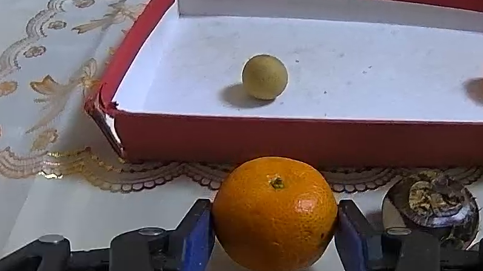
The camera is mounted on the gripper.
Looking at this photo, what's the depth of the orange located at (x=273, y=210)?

0.132 m

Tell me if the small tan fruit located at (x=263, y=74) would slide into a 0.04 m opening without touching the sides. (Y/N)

Y

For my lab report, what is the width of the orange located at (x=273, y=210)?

0.038 m

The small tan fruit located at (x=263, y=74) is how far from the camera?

0.257 m

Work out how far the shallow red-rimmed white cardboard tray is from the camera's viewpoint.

0.291 m

